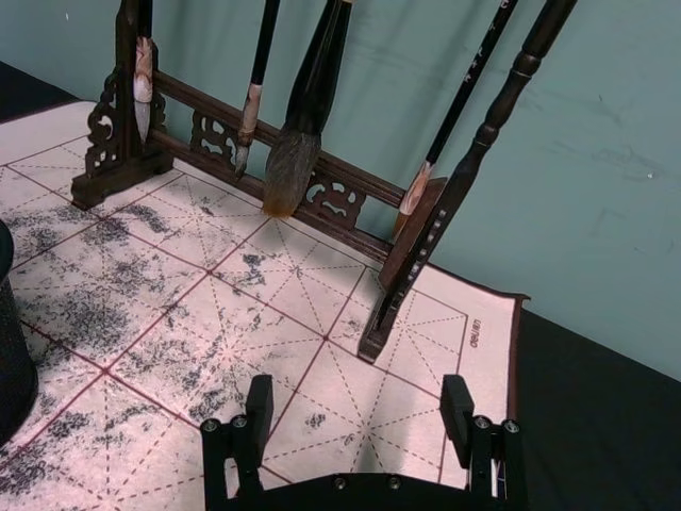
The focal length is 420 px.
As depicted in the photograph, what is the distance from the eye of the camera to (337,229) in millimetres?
308

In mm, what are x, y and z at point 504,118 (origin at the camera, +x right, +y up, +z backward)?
(92, 76, -231)

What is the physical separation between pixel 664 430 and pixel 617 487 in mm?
90

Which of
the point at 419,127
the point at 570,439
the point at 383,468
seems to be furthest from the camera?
the point at 419,127

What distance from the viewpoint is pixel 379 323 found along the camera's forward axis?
0.985ft

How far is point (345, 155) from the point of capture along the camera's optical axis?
1.311 ft

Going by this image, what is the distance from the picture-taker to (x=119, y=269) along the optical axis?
0.958 ft

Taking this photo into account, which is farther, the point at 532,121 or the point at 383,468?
the point at 532,121

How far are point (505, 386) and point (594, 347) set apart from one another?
0.129 m

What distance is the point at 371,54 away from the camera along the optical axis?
346 millimetres

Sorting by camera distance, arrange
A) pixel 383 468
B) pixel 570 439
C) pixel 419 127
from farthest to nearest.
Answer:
1. pixel 419 127
2. pixel 570 439
3. pixel 383 468

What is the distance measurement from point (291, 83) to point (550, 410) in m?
0.345

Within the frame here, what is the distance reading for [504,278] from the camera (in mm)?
408

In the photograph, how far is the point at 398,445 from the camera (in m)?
0.256

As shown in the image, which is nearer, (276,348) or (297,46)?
(276,348)

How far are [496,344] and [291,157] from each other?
22.9 centimetres

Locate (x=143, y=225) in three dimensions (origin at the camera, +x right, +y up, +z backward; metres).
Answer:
(-0.155, 0.024, -0.332)

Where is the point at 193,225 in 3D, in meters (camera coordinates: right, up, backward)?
(-0.120, 0.025, -0.348)

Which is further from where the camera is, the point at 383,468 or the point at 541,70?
the point at 541,70

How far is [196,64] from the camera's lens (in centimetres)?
39.8

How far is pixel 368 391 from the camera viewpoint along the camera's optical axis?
27.9cm

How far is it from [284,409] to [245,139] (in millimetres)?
177

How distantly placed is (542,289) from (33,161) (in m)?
0.469
